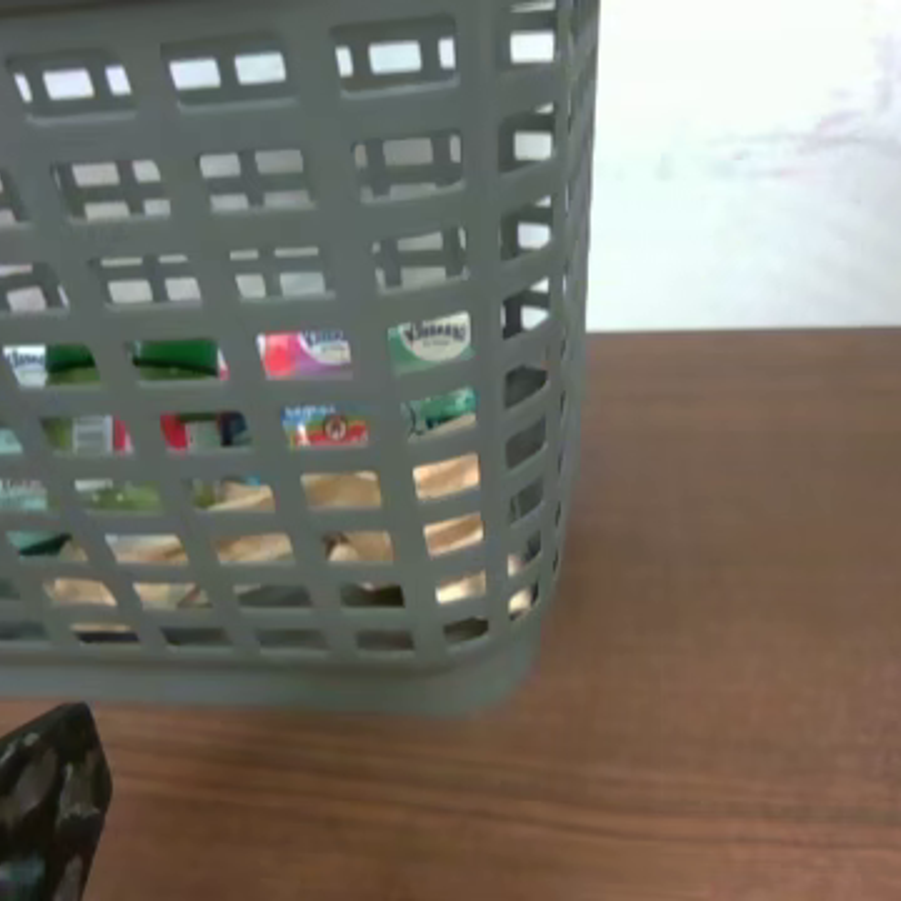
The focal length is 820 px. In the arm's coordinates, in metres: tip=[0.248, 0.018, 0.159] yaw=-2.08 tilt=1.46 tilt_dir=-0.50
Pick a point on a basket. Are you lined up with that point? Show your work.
Basket: at (168, 624)
Where the gripper would land if lowered vertically: below the image
Gap right in the image ≈ -0.139 m
Gap up in the image ≈ 0.151 m
Image right, in the arm's axes = (cos(yaw), sin(yaw)) = (cos(-2.08), sin(-2.08)) = (-0.487, -0.873)
Image up, in the arm's axes = (-sin(yaw), cos(yaw)) = (0.873, -0.487)
Move = gap right * image right + gap up * image up = -0.139 * (-0.487, -0.873) + 0.151 * (0.873, -0.487) = (0.200, 0.048) m
New position = tip + move = (0.248, 0.018) + (0.200, 0.048) = (0.448, 0.066) m
Distance to move = sqrt(0.200^2 + 0.048^2) = 0.206 m
Lined up (within 0.02 m)? 0.206 >= 0.02, so no
